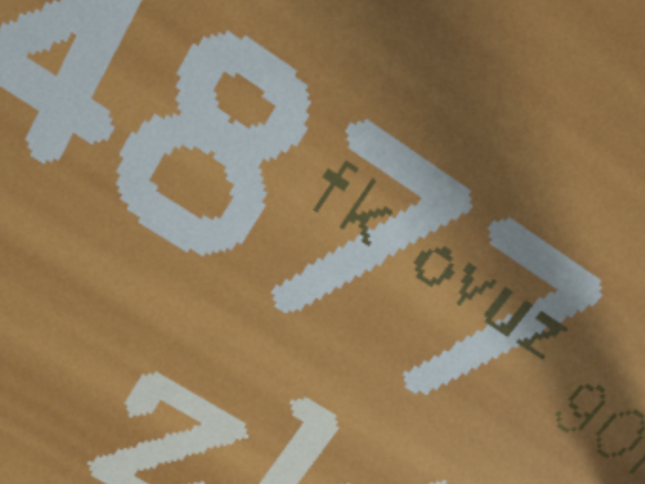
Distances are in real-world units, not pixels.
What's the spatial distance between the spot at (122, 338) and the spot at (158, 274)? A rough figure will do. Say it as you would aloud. One centimetre.
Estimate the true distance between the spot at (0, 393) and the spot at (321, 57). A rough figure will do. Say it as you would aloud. Six centimetres.
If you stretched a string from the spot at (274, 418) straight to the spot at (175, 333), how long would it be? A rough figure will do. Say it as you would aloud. Two centimetres.
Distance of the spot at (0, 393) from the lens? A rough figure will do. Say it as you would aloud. Nine centimetres.
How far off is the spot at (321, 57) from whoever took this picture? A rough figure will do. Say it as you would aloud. Eight centimetres.
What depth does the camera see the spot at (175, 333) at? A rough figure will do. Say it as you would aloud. Nine centimetres.
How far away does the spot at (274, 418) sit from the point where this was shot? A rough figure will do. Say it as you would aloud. Nine centimetres.
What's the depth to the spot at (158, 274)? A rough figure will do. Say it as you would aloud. Eight centimetres.
